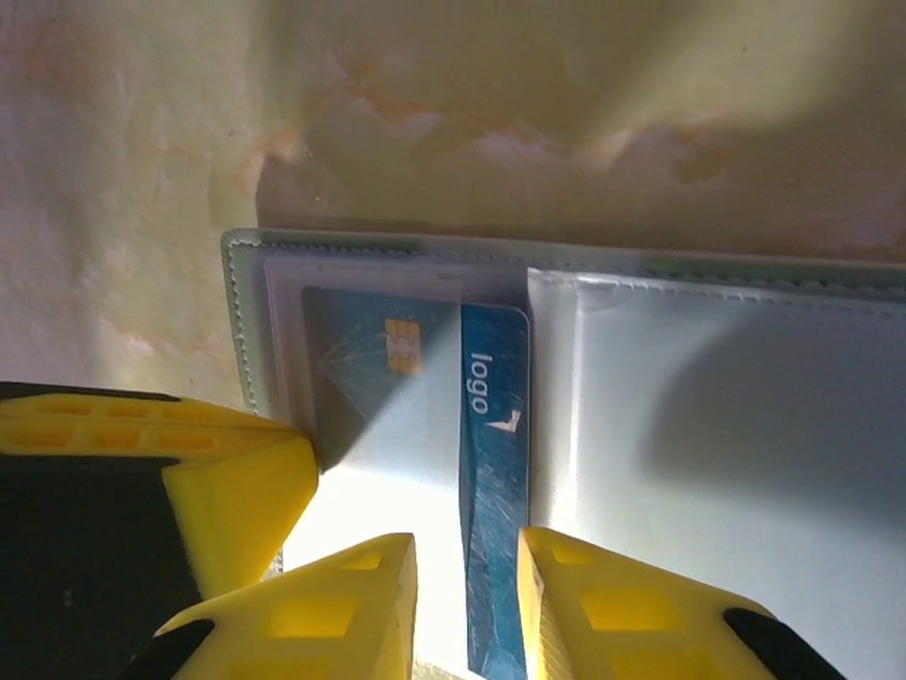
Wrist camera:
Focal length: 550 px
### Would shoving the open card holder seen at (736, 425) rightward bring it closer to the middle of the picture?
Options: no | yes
no

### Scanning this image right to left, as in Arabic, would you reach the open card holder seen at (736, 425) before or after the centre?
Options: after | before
before

